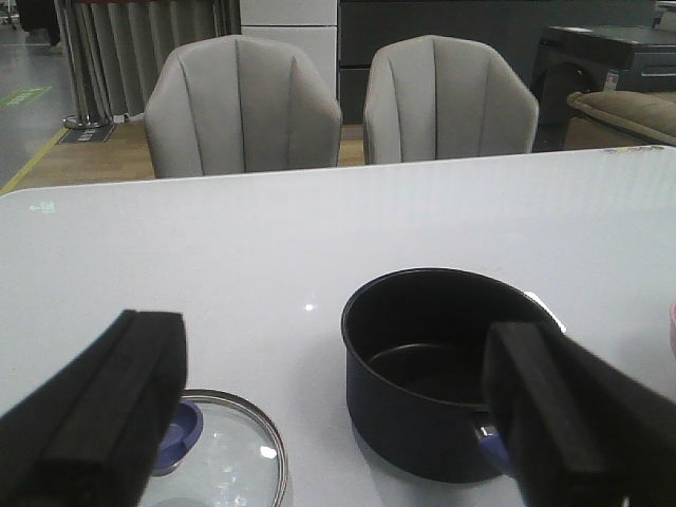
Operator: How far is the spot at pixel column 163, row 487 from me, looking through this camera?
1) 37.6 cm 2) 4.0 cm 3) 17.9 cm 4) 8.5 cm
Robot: 1) 37.6 cm
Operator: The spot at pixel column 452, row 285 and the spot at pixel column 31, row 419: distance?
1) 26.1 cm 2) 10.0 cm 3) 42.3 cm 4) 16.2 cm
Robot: 3) 42.3 cm
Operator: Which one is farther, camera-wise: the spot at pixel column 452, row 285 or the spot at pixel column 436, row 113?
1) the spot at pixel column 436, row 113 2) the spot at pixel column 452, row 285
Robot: 1) the spot at pixel column 436, row 113
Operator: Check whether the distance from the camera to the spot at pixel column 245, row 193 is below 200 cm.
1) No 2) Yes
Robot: 2) Yes
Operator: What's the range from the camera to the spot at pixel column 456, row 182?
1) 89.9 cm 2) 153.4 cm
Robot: 1) 89.9 cm
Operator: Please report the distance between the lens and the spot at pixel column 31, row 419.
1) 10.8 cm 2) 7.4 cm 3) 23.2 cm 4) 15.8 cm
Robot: 2) 7.4 cm
